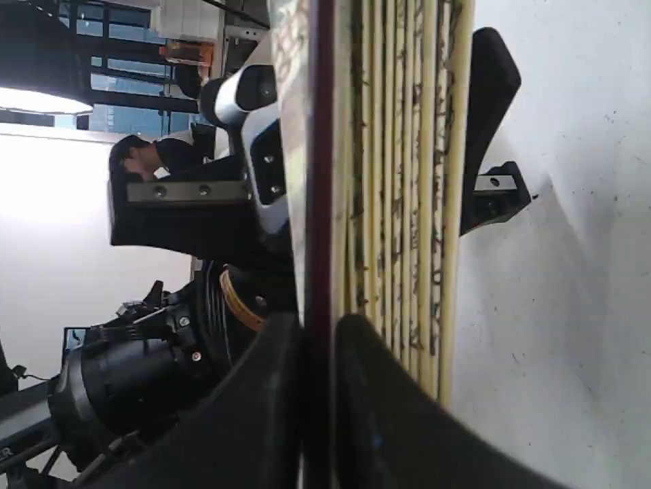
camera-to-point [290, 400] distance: 0.10 meters
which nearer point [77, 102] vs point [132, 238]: Point [132, 238]
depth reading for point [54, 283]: 3.43 meters
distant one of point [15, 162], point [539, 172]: Point [15, 162]
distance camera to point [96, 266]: 3.46 meters
